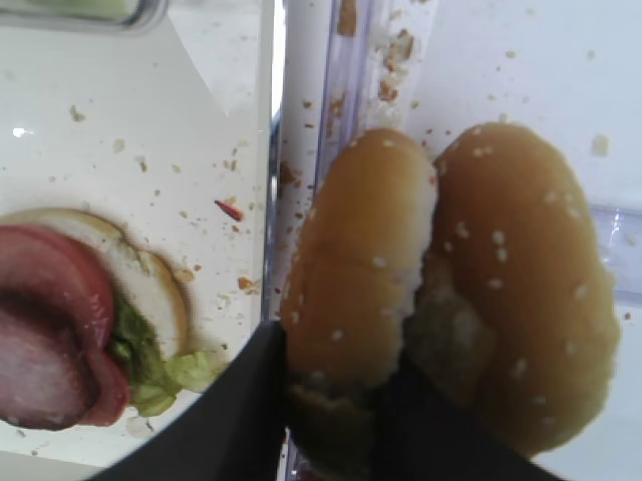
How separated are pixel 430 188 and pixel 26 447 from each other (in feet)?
0.814

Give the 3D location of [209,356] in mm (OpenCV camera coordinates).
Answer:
(-45, 52, 194)

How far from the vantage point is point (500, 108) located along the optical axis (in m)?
0.151

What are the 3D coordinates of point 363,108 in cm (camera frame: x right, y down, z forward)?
(1.3, -3.7, 15.5)

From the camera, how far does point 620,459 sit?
0.679 feet

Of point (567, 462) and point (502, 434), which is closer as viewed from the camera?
point (502, 434)

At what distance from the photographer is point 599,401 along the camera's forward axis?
0.299 feet

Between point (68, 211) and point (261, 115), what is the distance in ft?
0.257

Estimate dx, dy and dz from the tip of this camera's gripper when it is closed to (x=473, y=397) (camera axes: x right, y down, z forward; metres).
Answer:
(0.031, 0.002, -0.019)

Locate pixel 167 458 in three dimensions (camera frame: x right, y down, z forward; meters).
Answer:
(-0.020, 0.030, 0.063)

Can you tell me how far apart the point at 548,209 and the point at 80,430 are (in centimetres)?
22.9

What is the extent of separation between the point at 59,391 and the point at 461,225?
0.147 meters

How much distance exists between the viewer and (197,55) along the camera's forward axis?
15.2cm

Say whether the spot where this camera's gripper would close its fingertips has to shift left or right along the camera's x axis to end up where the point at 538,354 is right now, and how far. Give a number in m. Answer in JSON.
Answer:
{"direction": "right", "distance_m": 0.039}

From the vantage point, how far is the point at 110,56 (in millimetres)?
154

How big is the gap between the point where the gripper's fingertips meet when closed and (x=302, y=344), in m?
0.033

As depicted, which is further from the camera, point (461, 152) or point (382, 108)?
point (382, 108)

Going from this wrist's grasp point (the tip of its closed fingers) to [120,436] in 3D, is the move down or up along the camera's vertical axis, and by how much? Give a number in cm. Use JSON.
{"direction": "down", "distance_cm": 6.5}

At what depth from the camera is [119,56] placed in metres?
0.154

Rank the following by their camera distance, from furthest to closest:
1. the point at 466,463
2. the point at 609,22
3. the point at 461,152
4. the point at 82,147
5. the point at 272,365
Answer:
the point at 82,147 → the point at 609,22 → the point at 461,152 → the point at 272,365 → the point at 466,463

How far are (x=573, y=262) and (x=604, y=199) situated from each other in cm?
8.7

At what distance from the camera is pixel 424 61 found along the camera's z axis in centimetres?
14.8

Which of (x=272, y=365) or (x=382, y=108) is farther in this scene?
(x=382, y=108)

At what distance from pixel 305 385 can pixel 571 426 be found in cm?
5.1

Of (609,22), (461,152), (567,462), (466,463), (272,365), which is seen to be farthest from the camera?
(567,462)

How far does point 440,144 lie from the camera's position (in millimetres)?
158

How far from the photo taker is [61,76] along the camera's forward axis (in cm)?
15.9
